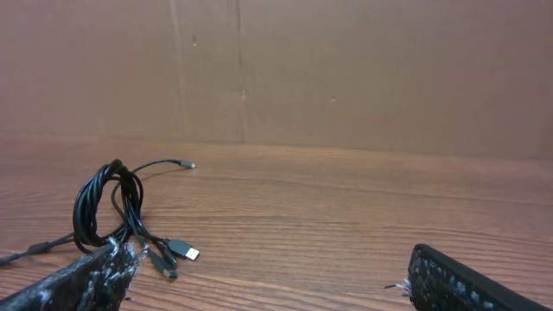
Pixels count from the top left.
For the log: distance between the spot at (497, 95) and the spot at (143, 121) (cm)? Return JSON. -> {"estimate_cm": 75.1}
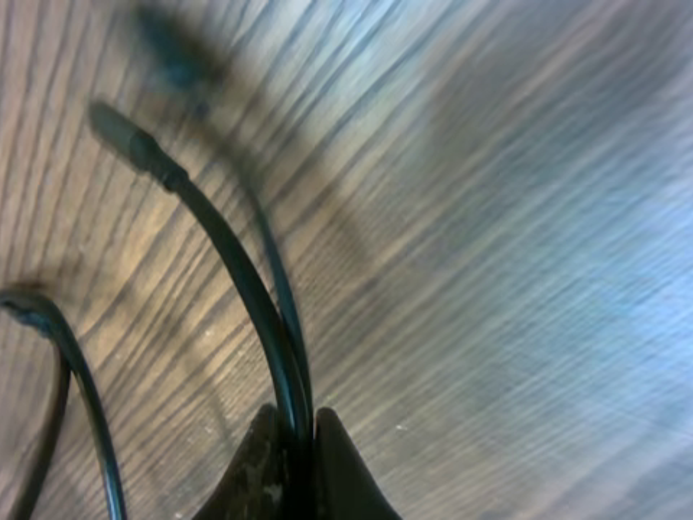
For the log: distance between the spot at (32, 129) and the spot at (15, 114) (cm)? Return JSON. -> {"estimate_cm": 0.7}
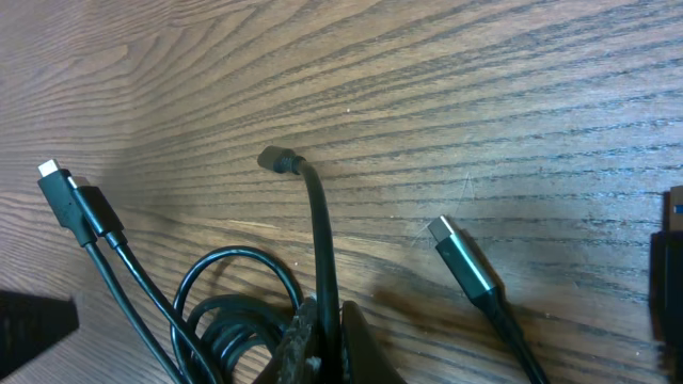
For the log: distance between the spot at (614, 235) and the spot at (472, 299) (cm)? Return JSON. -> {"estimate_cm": 4.5}
